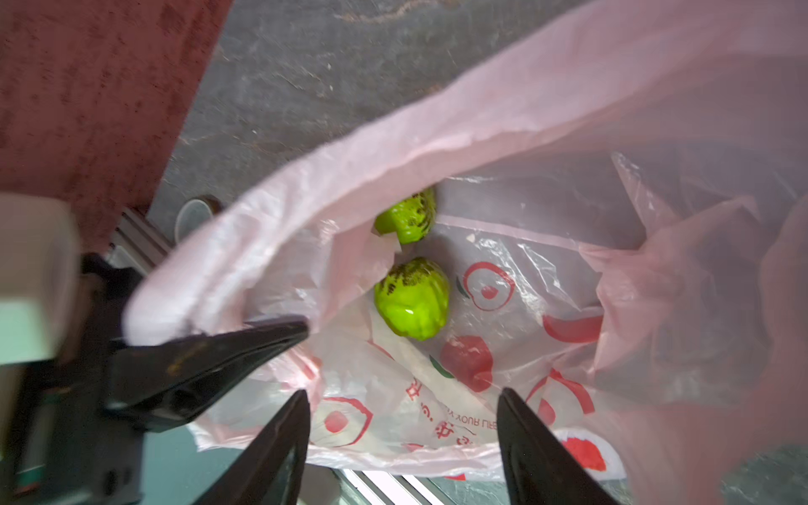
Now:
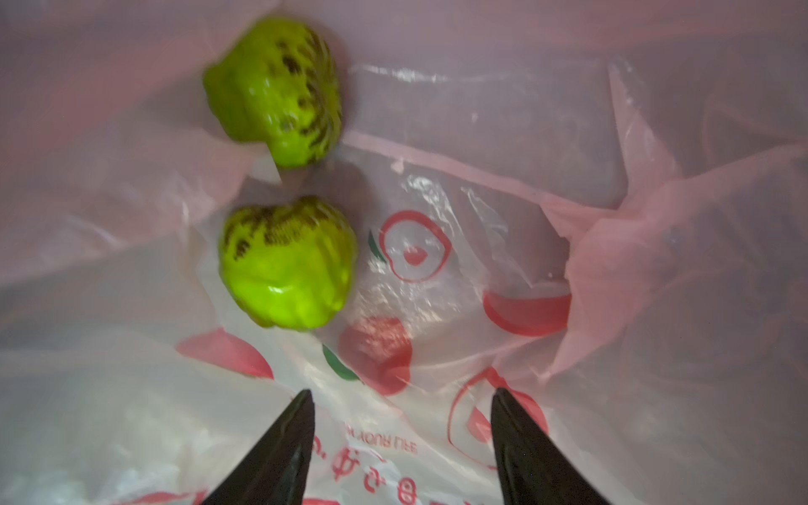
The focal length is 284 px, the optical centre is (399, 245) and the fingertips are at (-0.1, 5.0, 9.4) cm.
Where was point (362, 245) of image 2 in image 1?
[453, 287]
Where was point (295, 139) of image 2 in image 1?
[414, 229]
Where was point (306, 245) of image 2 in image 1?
[424, 285]
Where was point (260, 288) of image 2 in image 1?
[401, 310]
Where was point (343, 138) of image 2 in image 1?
[436, 220]
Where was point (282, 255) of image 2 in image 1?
[412, 290]
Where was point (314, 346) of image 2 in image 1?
[423, 356]
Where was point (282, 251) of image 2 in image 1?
[412, 288]
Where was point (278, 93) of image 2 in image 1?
[407, 208]
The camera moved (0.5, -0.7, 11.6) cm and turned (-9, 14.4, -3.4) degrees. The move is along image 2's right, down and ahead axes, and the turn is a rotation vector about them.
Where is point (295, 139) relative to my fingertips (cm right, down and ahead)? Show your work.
Same point in image 1: (414, 229)
Lens distortion: small
With the camera's turn undone = (414, 229) rotated by (9, -14.4, 3.4) degrees = (344, 181)
Parallax in x = 344 - 295 = 49 px
Pixels from centre = 344 - 399 = -55 px
Depth = (focal length × move right - pixels from centre × move ahead) / parallax = (284 × 0.5 - (-55) × 11.6) / 49 = (142 - (-638)) / 49 = 780 / 49 = 15.9 cm
Right of the camera ≈ -5.9 cm
Down from the camera ≈ -5.6 cm
From the fingertips = (right, down, depth) - fingertips = (-5.9, -5.6, 15.9) - (-0.1, 5.0, 9.4) = (-5.8, -10.6, 6.5) cm
Between the fingers? no
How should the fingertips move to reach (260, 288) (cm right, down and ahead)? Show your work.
Same point in image 1: (401, 310)
Lens distortion: small
With the camera's turn undone = (401, 310) rotated by (9, -14.4, 3.4) degrees = (326, 263)
Parallax in x = 326 - 260 = 66 px
Pixels from centre = 326 - 399 = -73 px
Depth = (focal length × move right - pixels from centre × move ahead) / parallax = (284 × 0.5 - (-73) × 11.6) / 66 = (142 - (-846.8)) / 66 = 988.8 / 66 = 15.0 cm
Right of the camera = (x - centre x) × depth / focal length = (260 - 399) × 15.0 / 284 = -7.3 cm
Down from the camera = (y - centre y) × depth / focal length = (288 - 245) × 15.0 / 284 = 2.3 cm
From the fingertips = (right, down, depth) - fingertips = (-7.3, 2.3, 15.0) - (-0.1, 5.0, 9.4) = (-7.2, -2.7, 5.6) cm
Between the fingers? no
